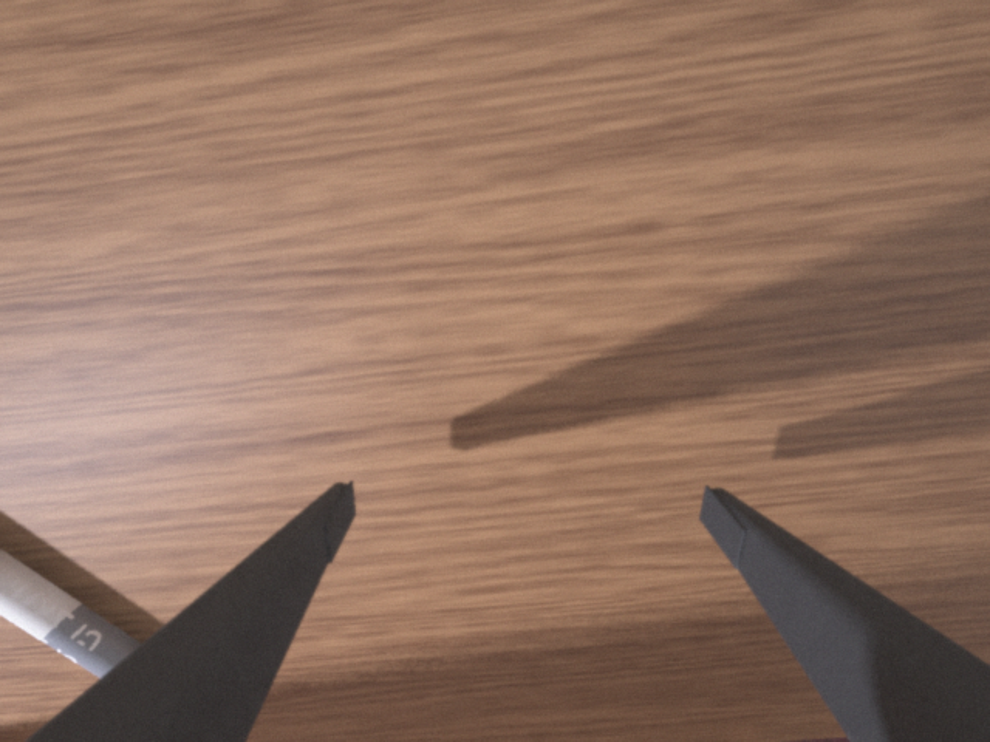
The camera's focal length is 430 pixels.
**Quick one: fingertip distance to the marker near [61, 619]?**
About 15.7 cm straight-line.

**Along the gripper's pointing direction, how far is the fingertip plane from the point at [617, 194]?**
1.9 cm from the fingertips.

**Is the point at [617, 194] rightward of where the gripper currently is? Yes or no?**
yes

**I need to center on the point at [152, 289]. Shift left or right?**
From what I can see, left.

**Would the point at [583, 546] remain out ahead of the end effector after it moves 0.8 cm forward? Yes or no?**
yes

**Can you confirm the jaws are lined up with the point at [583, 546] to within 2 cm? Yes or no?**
no

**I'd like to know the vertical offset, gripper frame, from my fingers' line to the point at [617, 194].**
Offset is 7.6 cm up.

